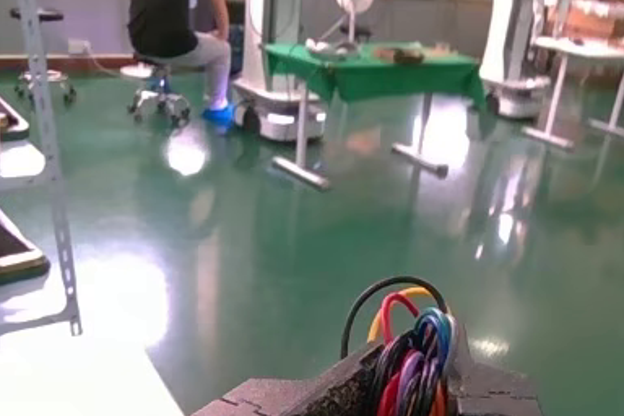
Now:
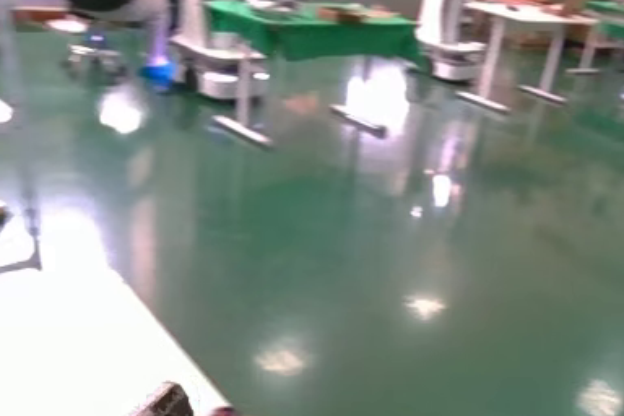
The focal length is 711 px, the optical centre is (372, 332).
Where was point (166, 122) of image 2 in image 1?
[227, 164]
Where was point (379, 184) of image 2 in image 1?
[439, 224]
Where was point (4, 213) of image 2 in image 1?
[46, 264]
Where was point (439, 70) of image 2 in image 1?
[502, 107]
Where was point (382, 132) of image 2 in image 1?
[443, 171]
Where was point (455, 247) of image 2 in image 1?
[520, 289]
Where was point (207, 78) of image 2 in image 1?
[266, 120]
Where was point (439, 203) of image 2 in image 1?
[501, 243]
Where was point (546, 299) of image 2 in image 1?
[613, 348]
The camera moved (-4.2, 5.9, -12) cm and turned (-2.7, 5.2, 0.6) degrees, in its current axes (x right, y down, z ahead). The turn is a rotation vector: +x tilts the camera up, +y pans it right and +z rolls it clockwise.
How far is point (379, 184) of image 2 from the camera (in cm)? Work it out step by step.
Same point in image 1: (439, 224)
Lens distortion: small
Corrected for the turn = (439, 224) rotated by (2.7, -5.2, -0.6) degrees = (373, 190)
Disparity in x = 373 − 379 = -6 px, too small to triangulate
Estimated depth ≈ 365.3 cm
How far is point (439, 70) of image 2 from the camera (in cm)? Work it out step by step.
Same point in image 1: (502, 107)
Lens distortion: small
Corrected for the turn = (502, 107) rotated by (2.7, -5.2, -0.6) degrees = (435, 72)
Disparity in x = 435 − 439 = -4 px, too small to triangulate
Estimated depth ≈ 576.0 cm
